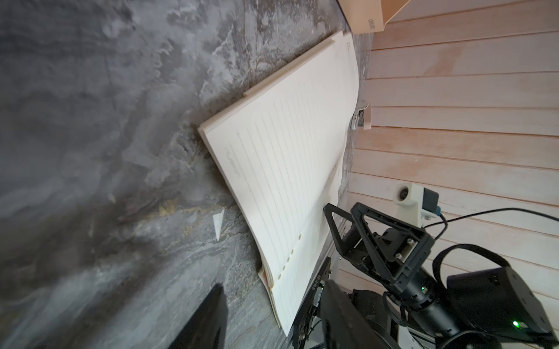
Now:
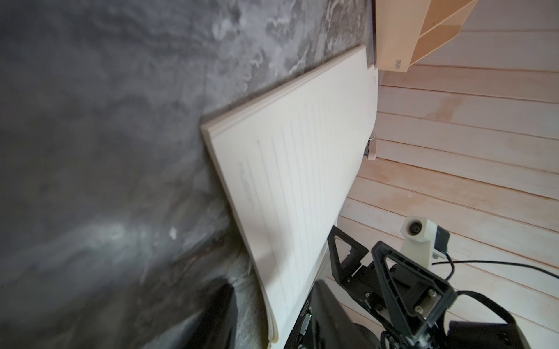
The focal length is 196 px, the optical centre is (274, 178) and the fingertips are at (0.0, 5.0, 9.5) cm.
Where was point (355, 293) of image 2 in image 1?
[354, 259]
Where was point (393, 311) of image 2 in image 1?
[376, 261]
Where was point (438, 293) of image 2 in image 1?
[415, 240]
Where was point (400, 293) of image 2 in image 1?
[380, 245]
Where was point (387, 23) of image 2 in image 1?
out of view
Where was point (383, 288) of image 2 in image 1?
[365, 243]
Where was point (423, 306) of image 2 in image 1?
[403, 253]
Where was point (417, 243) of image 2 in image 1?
[406, 207]
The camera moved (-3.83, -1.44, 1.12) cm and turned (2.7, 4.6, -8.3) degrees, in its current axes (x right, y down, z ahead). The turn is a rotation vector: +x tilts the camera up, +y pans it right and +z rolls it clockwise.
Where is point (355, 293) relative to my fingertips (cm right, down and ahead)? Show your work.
Same point in image 1: (354, 259)
Lens distortion: small
Corrected for the turn = (354, 259) rotated by (-2.7, -4.6, 8.3) degrees = (325, 277)
Parallax in x = 325 − 355 = -30 px
Pixels from centre = 325 − 274 = 51 px
Depth = (focal length × move right − pixels from centre × move ahead) ÷ parallax = (196 × (-3.83) − 51 × 1.12) ÷ (-30) = (-750.68 − 57.12) ÷ (-30) = -807.8 ÷ (-30) = 26.9 cm
Right of the camera ≈ 11.2 cm
Down from the camera ≈ 14.8 cm
Offset = (right, down, depth) − fingertips = (11.2, 14.8, 26.9) − (0.0, 5.0, 9.5) = (11.2, 9.8, 17.4) cm
Between the fingers? no
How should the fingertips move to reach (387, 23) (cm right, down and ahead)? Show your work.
Same point in image 1: out of view, so can't triangulate
Depth ≈ 19.7 cm
Right of the camera ≈ 11.4 cm
Down from the camera ≈ -14.6 cm
Offset = (right, down, depth) − fingertips = (11.4, -14.6, 19.7) − (0.0, 5.0, 9.5) = (11.4, -19.6, 10.2) cm
Between the fingers? no
